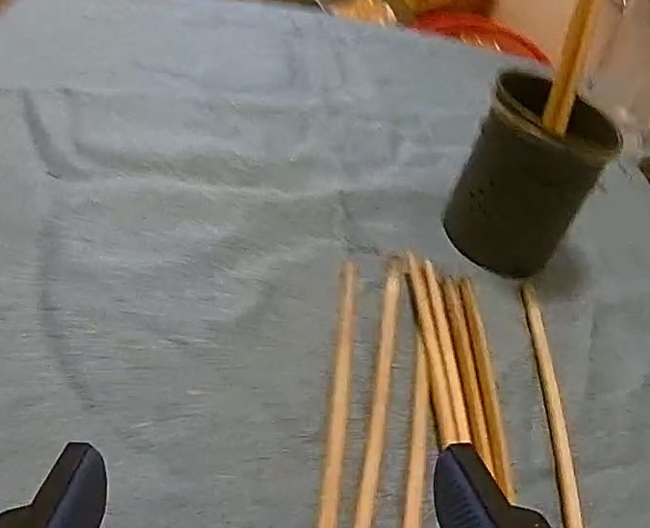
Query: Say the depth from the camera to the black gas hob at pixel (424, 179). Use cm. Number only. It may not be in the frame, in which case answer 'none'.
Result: none
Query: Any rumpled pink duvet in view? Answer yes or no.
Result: no
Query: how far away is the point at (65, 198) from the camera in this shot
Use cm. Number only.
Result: 30.6
